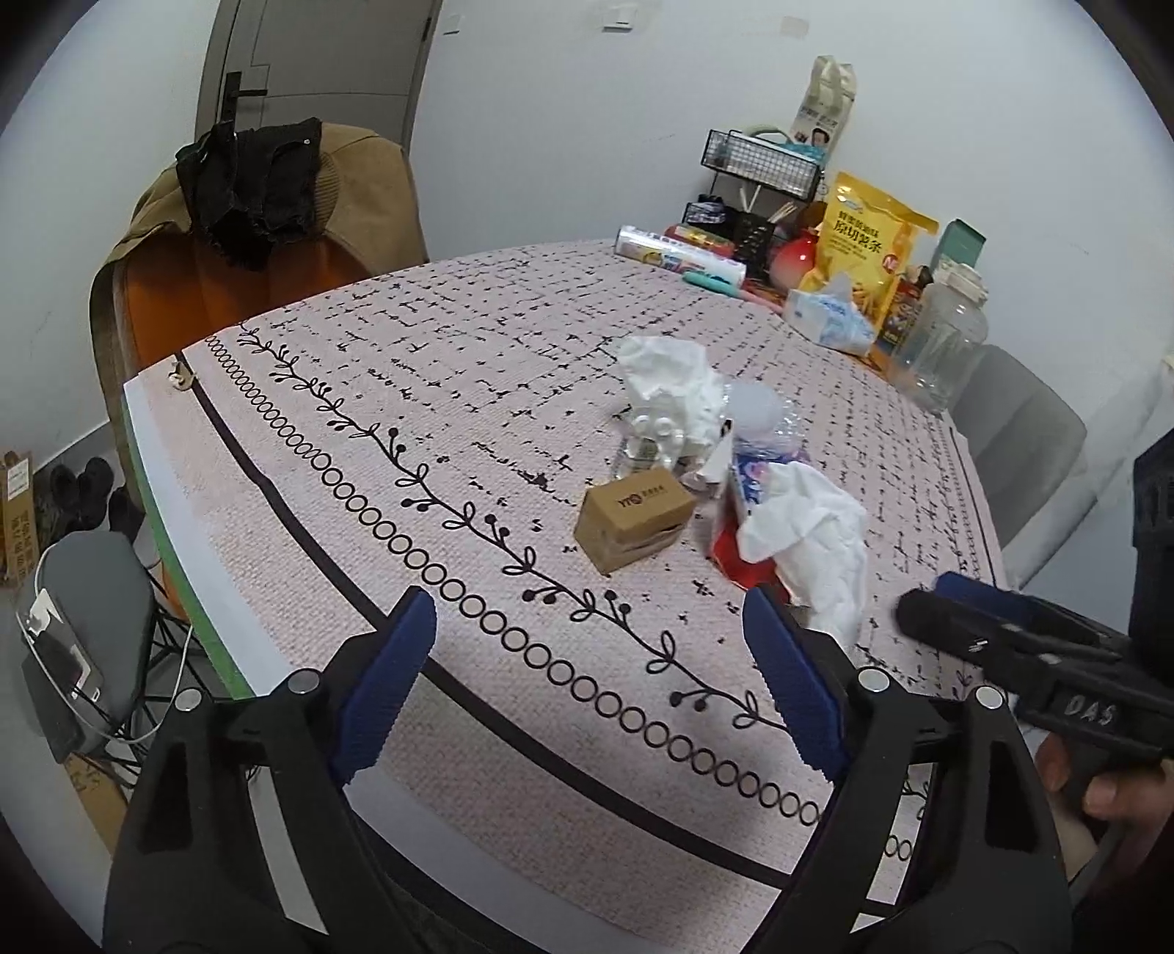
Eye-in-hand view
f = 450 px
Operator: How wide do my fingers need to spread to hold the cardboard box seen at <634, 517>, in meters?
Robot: 0.038 m wide.
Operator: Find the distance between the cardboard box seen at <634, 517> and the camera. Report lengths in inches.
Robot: Depth: 7.3 in.
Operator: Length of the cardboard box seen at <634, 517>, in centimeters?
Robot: It's 5.6 cm long.
